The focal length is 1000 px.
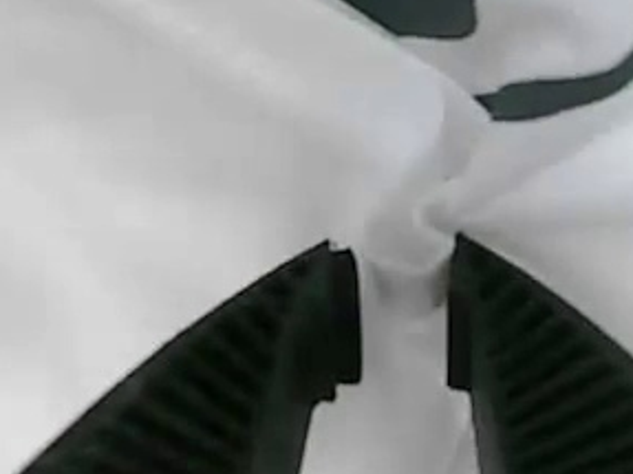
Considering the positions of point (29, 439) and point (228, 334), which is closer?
point (228, 334)

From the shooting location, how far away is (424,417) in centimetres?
14.2

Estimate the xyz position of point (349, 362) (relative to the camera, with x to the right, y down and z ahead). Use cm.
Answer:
(0.4, 1.6, 13.3)

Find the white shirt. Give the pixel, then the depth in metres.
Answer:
(60, 113), 0.146 metres

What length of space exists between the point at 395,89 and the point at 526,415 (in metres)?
0.048

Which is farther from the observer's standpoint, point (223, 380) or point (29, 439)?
point (29, 439)

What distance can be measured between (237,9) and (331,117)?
0.019m

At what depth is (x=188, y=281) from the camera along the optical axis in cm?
15.1

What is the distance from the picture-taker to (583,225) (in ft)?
0.439

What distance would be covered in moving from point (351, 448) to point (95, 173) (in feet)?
0.177

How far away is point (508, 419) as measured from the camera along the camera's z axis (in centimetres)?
10.4

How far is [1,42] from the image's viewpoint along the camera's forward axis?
141 mm

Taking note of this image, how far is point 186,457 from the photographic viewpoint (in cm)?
10.1

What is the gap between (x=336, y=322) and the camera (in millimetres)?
130

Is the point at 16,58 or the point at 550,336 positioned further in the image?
the point at 16,58

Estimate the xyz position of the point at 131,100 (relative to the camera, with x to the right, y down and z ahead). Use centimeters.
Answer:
(-2.6, -1.9, 14.2)

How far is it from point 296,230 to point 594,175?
0.043 metres

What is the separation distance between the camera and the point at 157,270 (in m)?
0.152
